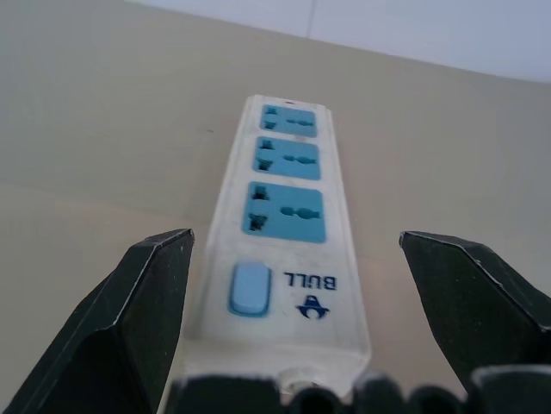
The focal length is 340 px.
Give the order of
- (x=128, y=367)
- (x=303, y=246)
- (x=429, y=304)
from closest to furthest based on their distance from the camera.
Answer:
(x=128, y=367) → (x=429, y=304) → (x=303, y=246)

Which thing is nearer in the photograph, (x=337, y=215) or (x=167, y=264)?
(x=167, y=264)

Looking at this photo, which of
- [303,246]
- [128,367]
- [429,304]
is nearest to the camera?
[128,367]

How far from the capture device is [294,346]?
3.95 inches

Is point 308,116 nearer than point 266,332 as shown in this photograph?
No

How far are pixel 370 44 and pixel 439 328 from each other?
408 mm

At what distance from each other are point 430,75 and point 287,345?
0.406 meters

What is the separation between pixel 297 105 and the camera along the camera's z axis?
221mm

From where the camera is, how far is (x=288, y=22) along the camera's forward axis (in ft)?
1.319

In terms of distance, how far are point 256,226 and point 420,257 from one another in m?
0.063

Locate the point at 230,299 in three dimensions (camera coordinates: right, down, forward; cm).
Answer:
(-1.3, 2.9, 10.7)

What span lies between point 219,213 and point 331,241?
46mm

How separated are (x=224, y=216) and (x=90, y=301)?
0.254 feet

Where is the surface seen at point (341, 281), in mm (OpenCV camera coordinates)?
(25, 27, 120)

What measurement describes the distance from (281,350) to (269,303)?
0.050 ft

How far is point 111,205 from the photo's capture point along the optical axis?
17.7 cm

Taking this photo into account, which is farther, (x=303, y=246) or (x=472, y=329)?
(x=303, y=246)

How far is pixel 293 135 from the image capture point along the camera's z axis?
0.632 ft

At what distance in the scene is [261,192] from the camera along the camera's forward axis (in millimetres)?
155

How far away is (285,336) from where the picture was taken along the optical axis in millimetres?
102

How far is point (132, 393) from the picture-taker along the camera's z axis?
0.207 feet

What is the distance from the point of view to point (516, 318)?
6.1 cm

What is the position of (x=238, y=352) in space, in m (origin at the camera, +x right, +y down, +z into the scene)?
(-0.009, 0.042, 0.098)
